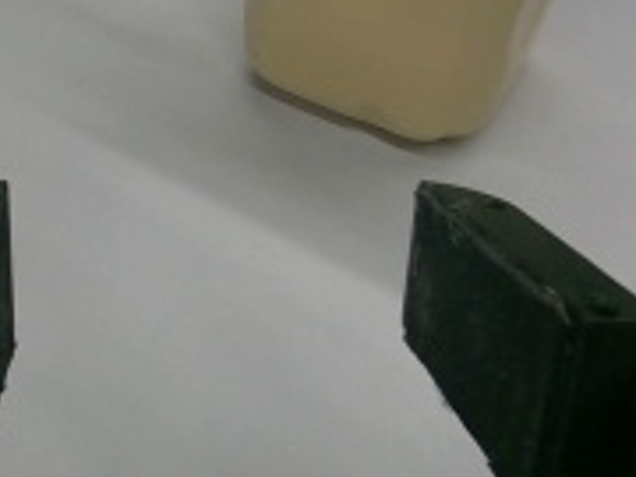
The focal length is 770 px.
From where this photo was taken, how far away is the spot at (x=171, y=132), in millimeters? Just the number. 244
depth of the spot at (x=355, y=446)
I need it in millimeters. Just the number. 184
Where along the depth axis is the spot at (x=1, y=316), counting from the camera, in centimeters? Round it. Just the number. 9
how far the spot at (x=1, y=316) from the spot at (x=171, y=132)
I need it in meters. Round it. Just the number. 0.16
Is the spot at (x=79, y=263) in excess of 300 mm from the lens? no
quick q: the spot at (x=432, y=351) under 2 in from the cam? no
